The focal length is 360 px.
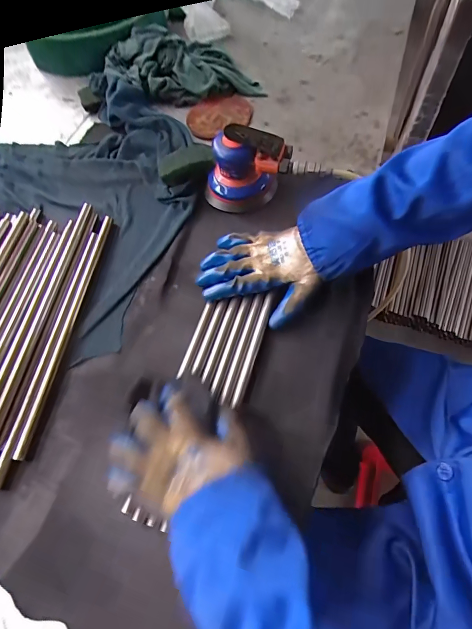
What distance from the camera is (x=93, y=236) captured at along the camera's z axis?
54.1cm

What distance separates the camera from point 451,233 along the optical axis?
15.79 inches

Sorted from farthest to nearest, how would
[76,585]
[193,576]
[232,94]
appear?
[232,94]
[76,585]
[193,576]

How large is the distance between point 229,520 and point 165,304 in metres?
0.28

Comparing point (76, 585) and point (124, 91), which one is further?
point (124, 91)

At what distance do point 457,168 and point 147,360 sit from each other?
390 millimetres

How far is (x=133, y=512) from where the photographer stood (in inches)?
14.04

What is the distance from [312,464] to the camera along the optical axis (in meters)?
0.37

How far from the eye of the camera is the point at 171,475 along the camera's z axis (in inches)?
12.47

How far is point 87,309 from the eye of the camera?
498mm

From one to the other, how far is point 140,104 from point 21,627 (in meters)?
0.72

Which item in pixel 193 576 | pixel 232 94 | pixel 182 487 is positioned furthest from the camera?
pixel 232 94

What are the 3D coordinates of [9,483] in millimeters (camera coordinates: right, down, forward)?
(-245, 183, 390)

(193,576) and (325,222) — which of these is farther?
(325,222)

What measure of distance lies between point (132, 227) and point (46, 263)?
13.5 centimetres

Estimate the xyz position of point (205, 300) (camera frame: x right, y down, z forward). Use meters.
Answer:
(-0.040, -0.018, 0.469)

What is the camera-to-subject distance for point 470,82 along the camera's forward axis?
1.747 ft

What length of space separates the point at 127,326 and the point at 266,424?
22.3 centimetres

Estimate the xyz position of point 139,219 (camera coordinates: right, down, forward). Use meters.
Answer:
(-0.150, -0.148, 0.558)

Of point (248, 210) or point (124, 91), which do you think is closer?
point (248, 210)

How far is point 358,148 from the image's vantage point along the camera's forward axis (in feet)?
1.95

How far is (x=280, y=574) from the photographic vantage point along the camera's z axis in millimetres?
247

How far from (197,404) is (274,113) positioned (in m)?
0.55
